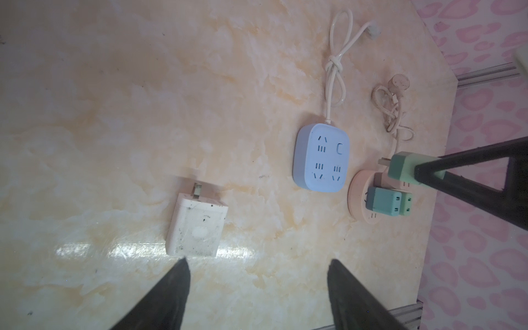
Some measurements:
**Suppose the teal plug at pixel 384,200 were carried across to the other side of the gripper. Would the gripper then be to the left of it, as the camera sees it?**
No.

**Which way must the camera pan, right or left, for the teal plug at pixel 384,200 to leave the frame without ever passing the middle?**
Left.

